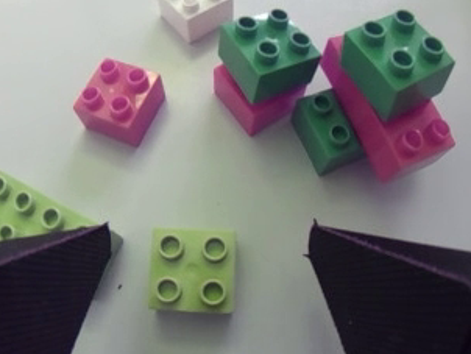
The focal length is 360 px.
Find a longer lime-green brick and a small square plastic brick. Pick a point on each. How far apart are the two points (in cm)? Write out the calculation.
Longer lime-green brick: at (28, 212), depth ≈ 13.0 cm
Small square plastic brick: at (195, 270), depth ≈ 12.0 cm
Gap in the image plane ≈ 7.1 cm
Depth gap = 13.0 - 12.0 = 1.0 cm
Distance = √(gap in the image plane² + depth gap²) = √(7.1² + 1.0²) = 7.2 cm
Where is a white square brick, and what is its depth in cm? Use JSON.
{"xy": [194, 3], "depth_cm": 17.5}
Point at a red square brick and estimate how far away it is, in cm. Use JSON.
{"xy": [119, 99], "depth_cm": 15.2}
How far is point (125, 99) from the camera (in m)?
0.15
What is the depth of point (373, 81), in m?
0.11
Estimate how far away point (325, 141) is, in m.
0.14
